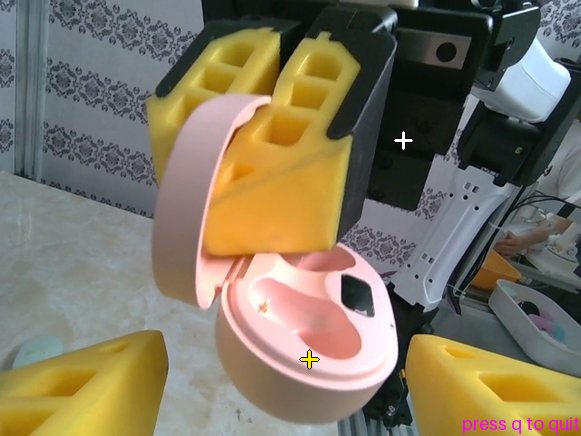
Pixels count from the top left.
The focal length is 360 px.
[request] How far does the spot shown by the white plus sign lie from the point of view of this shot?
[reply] The z-distance from the camera to the spot shown by the white plus sign is 5 inches.
